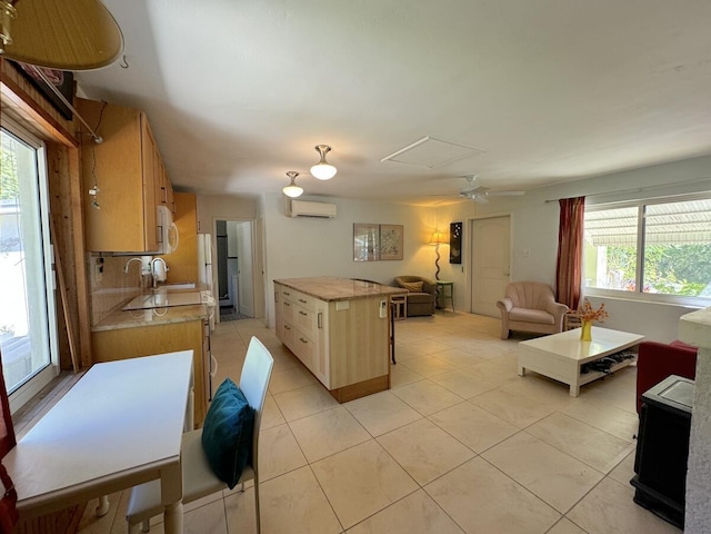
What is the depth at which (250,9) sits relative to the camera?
1.16 meters

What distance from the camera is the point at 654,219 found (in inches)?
137

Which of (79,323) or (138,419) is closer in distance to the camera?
(138,419)

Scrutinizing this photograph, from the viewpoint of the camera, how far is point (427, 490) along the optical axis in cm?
153

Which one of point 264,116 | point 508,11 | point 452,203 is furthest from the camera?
point 452,203

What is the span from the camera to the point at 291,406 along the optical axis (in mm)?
2400

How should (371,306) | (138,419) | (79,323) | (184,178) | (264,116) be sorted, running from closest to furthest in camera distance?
(138,419) → (79,323) → (264,116) → (371,306) → (184,178)

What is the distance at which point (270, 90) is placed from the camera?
5.76 feet

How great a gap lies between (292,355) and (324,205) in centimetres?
268

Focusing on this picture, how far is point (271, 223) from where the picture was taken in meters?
4.83

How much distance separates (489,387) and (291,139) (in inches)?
116

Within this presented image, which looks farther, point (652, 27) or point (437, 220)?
point (437, 220)

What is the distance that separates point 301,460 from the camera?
1765 millimetres

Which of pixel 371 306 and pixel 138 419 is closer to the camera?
pixel 138 419

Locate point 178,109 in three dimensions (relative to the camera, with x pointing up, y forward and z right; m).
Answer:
(1.12, 1.99, -1.26)

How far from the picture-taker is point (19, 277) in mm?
1265

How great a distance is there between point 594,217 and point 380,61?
4196mm

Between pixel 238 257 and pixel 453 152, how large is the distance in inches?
207

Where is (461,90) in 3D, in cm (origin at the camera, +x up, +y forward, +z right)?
(112, 177, 67)

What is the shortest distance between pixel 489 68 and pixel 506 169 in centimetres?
229

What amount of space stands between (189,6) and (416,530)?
8.21ft

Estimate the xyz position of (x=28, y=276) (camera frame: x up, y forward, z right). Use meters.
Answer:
(-0.05, 1.34, -1.57)

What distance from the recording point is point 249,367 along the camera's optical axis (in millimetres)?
1385
